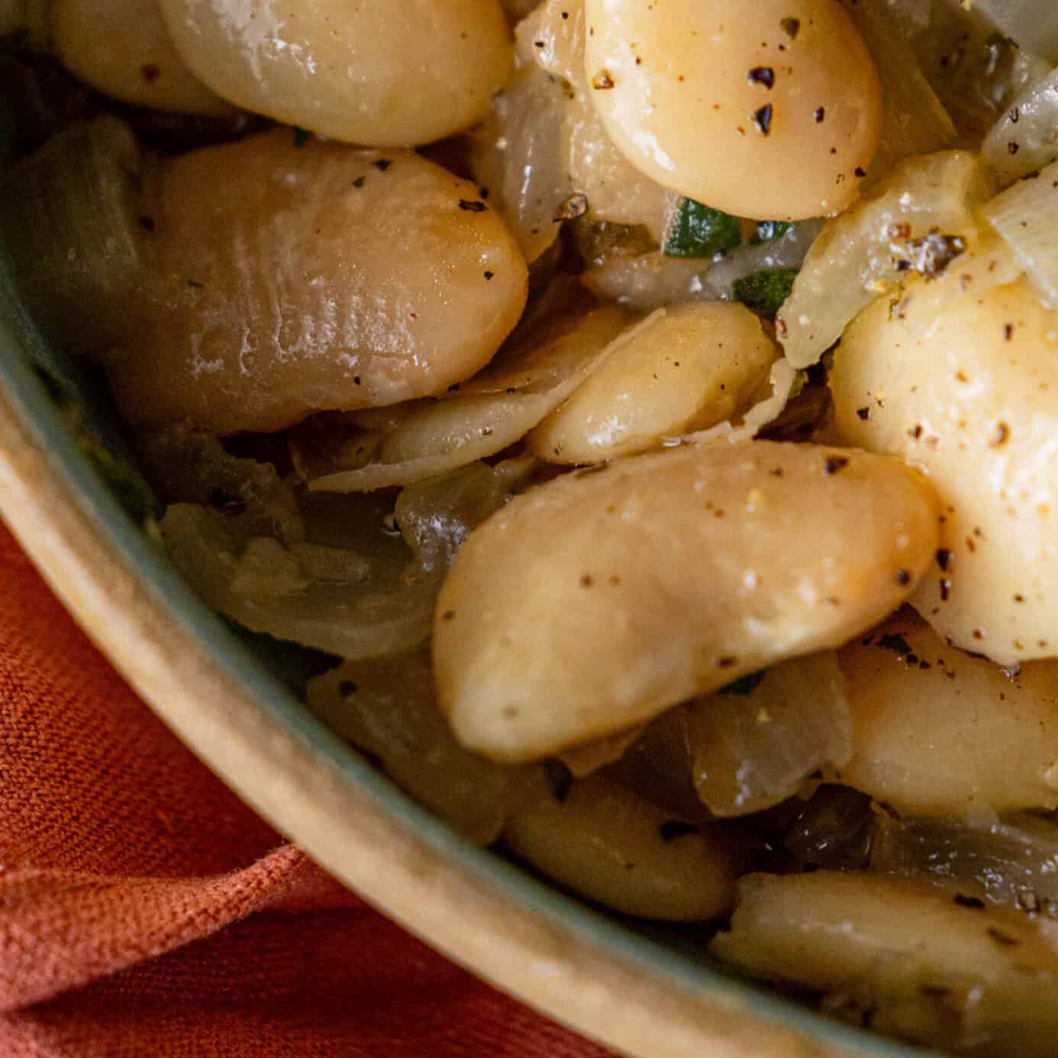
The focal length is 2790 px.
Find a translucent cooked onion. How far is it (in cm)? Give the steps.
Location: (482, 408)
Opposite edges: (314, 490), (626, 322)
Size in pixels = sqrt((626 - 314)**2 + (490 - 322)**2) = 354 px
Real size ~ 2.1 cm
Depth = focal length * real size / size in pixels = 2790 * 2.1 / 354 = 16.6 cm
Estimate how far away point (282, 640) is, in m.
0.15
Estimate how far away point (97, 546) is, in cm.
14.7
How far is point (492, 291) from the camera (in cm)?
16.4
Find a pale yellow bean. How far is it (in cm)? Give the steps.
Location: (666, 584)
Opposite edges: (434, 670), (927, 494)
Size in pixels = sqrt((927 - 434)**2 + (670 - 494)**2) = 523 px
Real size ~ 2.7 cm
Depth = focal length * real size / size in pixels = 2790 * 2.7 / 523 = 14.4 cm
